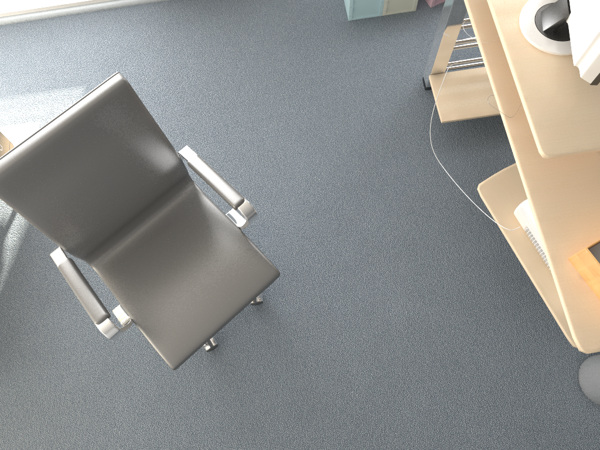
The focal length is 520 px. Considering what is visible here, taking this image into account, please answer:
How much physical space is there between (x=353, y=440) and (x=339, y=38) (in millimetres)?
1987

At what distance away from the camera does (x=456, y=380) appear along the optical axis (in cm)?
217

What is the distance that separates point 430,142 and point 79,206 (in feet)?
5.15

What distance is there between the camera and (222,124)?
104 inches

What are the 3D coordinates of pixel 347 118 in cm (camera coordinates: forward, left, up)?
(261, -24, 53)

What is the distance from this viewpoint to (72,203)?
62.9 inches

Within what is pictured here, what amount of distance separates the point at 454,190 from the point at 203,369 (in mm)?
1408

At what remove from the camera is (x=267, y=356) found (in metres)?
2.24

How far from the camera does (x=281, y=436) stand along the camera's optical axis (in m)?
2.13

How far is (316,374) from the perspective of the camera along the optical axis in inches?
86.7

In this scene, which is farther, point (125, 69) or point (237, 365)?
point (125, 69)

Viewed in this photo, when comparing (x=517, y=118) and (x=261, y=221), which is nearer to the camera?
(x=517, y=118)

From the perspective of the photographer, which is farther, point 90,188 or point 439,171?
point 439,171

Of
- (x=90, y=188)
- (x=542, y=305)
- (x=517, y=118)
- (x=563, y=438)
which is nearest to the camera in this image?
(x=90, y=188)

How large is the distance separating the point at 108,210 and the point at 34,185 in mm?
254

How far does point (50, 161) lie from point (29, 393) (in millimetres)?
1254

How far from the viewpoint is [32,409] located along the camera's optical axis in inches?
86.9

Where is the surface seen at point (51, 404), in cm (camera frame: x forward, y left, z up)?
(221, 106, -76)

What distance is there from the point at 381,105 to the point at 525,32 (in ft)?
3.33

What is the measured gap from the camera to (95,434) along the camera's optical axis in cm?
216

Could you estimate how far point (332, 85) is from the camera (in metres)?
2.68

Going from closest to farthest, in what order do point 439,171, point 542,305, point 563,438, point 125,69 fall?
point 563,438 → point 542,305 → point 439,171 → point 125,69

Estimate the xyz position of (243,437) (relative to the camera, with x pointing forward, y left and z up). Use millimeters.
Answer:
(2130, 232, -873)
